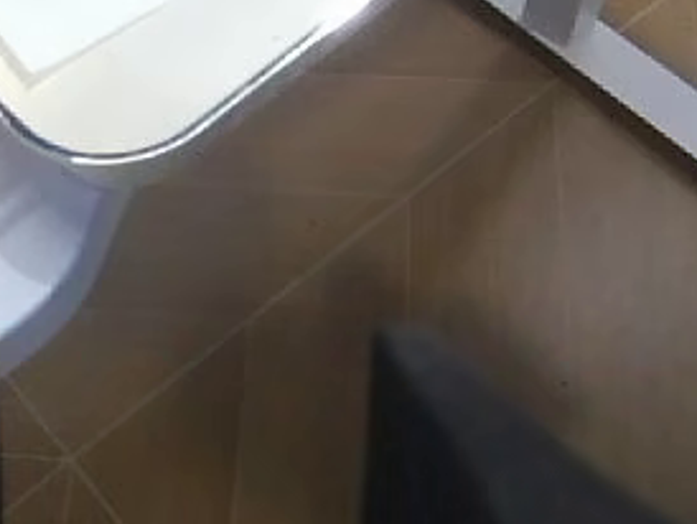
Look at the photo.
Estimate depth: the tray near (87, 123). approximately 29 centimetres
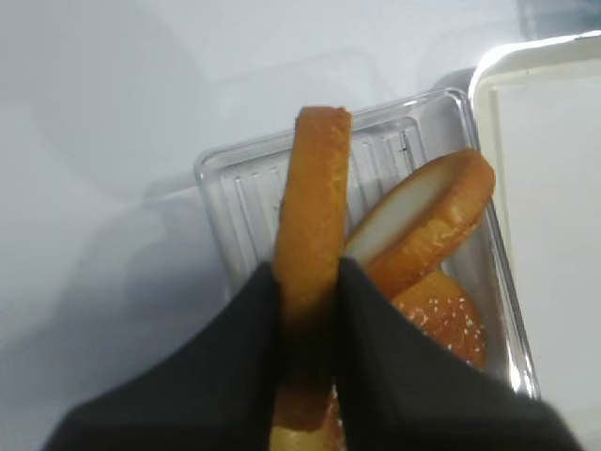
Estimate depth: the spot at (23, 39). approximately 24 centimetres
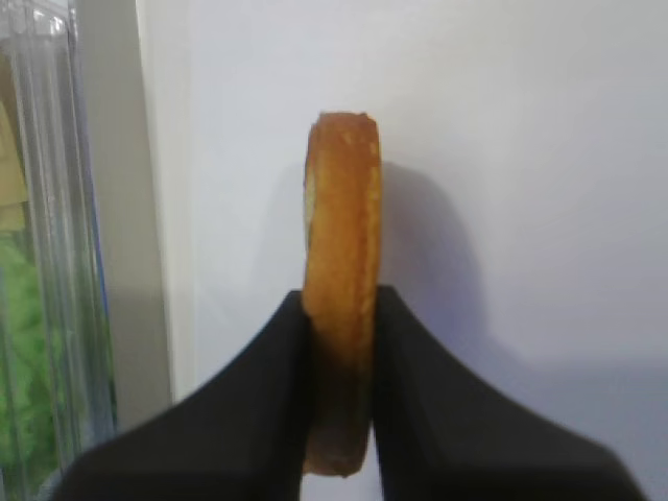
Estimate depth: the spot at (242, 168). approximately 20 centimetres
